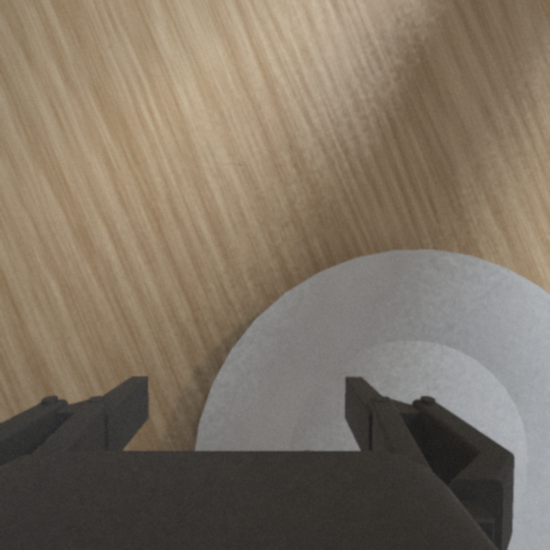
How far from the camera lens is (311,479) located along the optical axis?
2.02 inches

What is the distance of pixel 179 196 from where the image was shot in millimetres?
189

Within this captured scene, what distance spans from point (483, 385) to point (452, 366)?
0.02 meters

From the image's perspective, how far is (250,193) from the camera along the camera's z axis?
0.625 feet

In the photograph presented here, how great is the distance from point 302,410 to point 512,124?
202 millimetres

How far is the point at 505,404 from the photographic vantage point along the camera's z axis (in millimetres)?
191

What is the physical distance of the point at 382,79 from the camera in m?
0.19

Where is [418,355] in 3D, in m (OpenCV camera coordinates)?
(0.081, 0.045, 0.190)

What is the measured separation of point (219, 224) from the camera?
19.0 centimetres

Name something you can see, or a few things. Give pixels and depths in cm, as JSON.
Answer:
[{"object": "plate", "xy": [407, 354], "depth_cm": 19.0}]

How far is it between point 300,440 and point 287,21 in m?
0.23

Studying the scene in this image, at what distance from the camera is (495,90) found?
7.65 inches

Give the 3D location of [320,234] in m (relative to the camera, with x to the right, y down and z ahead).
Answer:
(0.026, -0.023, 0.192)

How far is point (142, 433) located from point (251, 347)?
0.266 ft

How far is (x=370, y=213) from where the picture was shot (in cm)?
19.3
